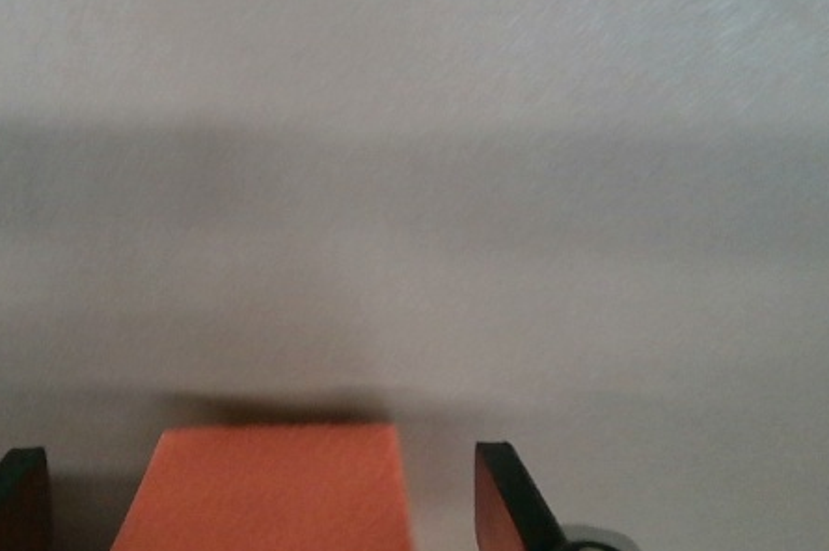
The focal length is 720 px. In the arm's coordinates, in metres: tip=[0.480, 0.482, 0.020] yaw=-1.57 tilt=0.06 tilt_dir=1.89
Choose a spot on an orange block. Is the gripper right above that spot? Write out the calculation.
Orange block: pixel (265, 518)
Going straight down, the gripper lands at: (262, 456)
Offset right in the picture: about 0.003 m
Offset up in the picture: about -0.003 m
Picture right, in the arm's axes = (cos(yaw), sin(yaw)) = (cos(-1.57), sin(-1.57)) = (0.001, -1.000)
Picture up, in the arm's axes = (-sin(yaw), cos(yaw)) = (1.000, 0.001)
Move = offset right * picture right + offset up * picture up = 0.003 * (0.001, -1.000) + (-0.003) * (1.000, 0.001) = (-0.003, -0.003) m
Goal = tip + move = (0.480, 0.482) + (-0.003, -0.003) = (0.477, 0.479) m
Length of the move = sqrt((-0.003)^2 + (-0.003)^2) = 0.004 m
Lined up (within 0.02 m)? 0.004 < 0.02, so yes
